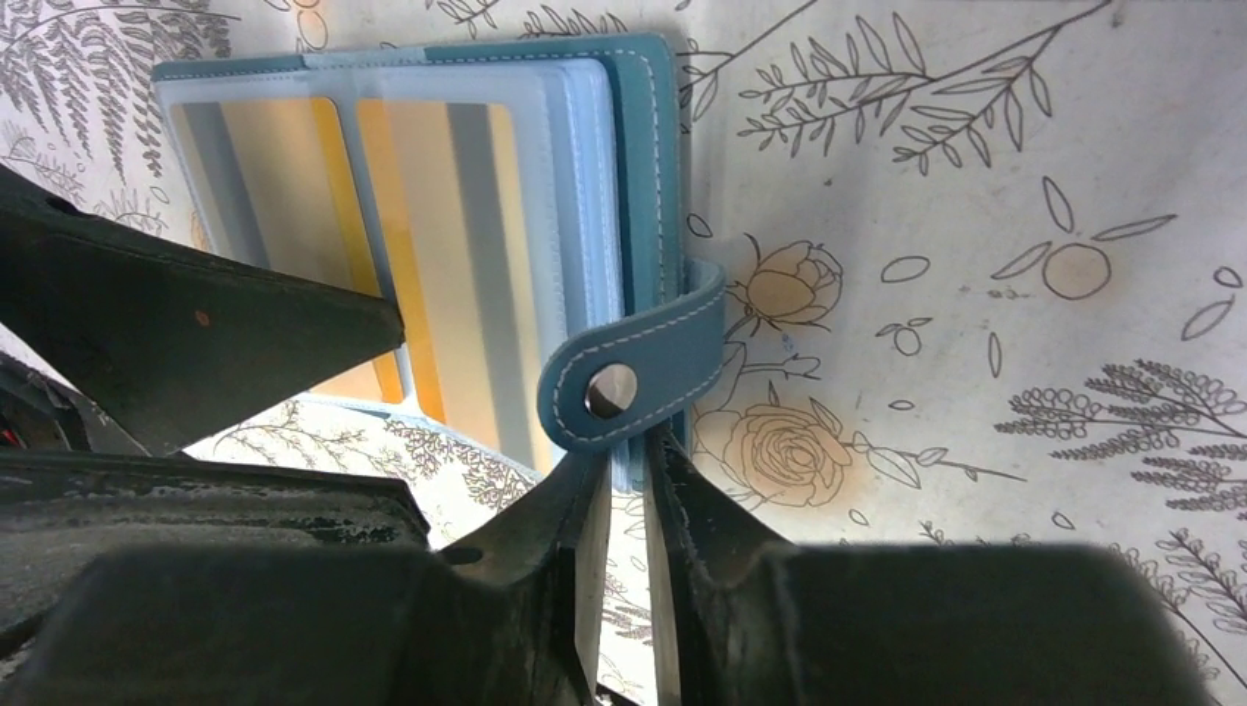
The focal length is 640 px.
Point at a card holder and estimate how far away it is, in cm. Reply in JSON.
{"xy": [465, 187], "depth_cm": 13.5}
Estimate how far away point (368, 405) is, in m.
0.196
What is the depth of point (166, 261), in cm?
14.8
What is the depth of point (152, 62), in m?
0.187
